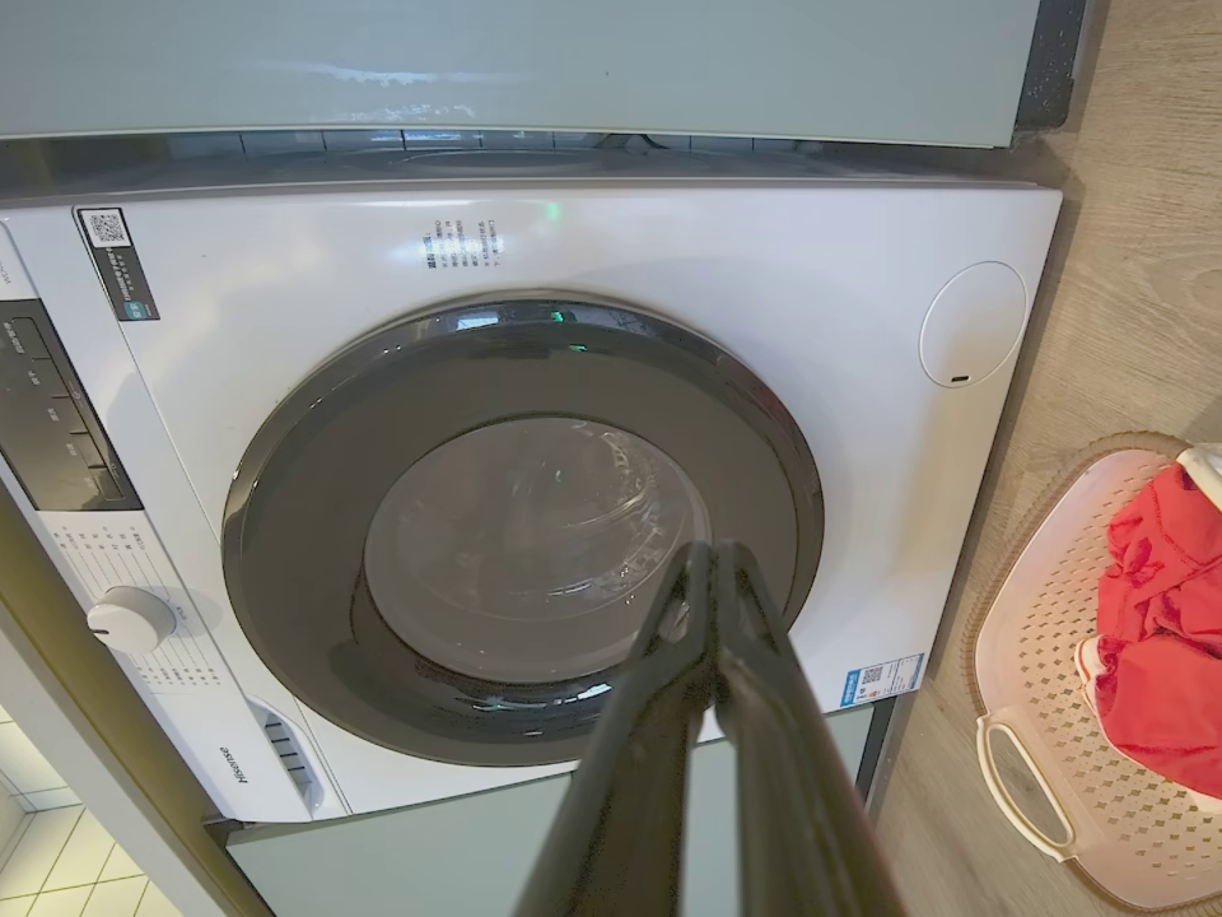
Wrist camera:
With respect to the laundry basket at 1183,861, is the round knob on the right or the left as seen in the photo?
left

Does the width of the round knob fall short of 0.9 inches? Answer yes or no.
no

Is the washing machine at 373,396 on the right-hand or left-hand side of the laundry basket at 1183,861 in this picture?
left

